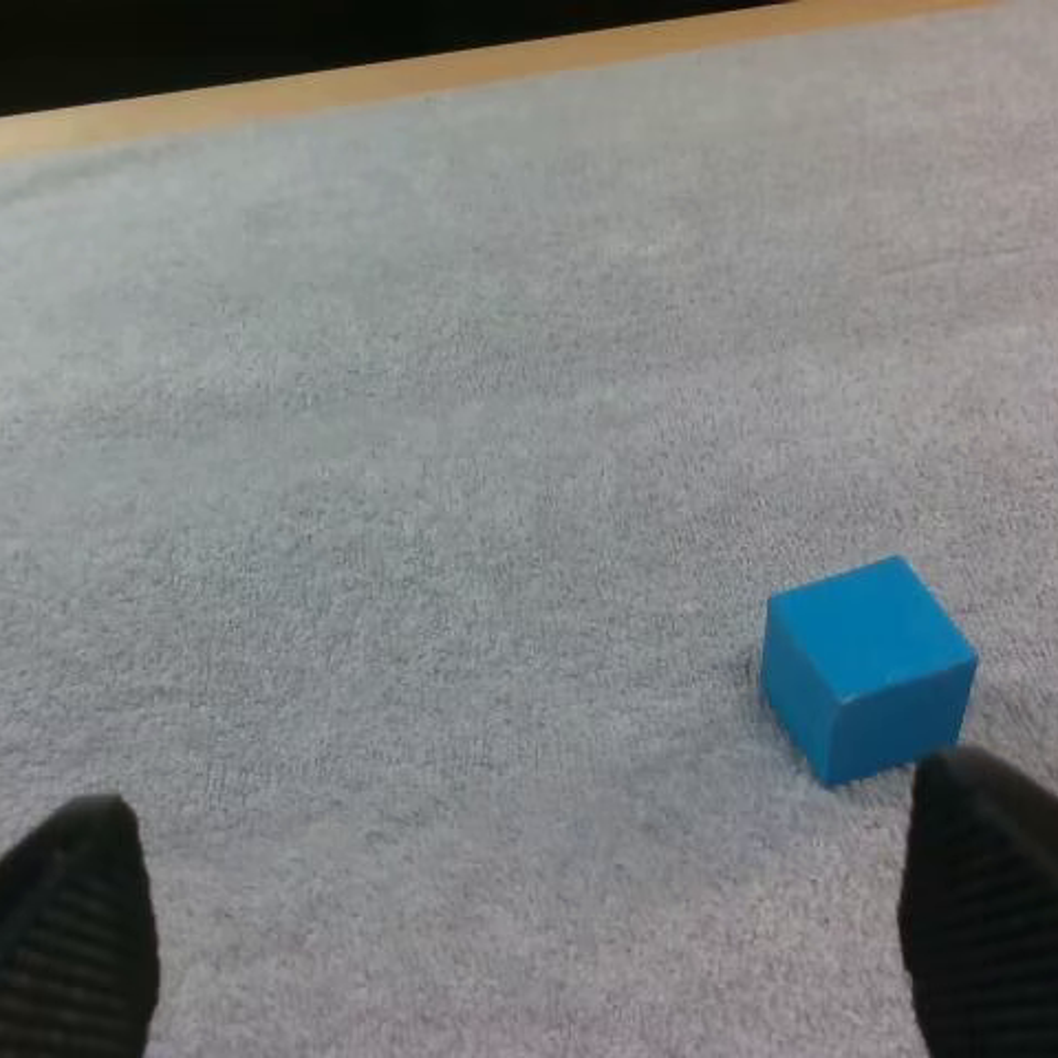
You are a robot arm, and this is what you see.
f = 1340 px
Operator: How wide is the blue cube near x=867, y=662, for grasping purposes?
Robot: 49 mm
